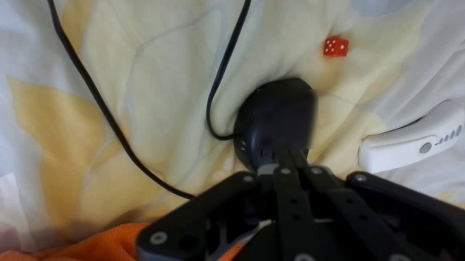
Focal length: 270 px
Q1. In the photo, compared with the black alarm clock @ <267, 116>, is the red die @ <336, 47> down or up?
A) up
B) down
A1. A)

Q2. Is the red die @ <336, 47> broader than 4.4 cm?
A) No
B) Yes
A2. A)

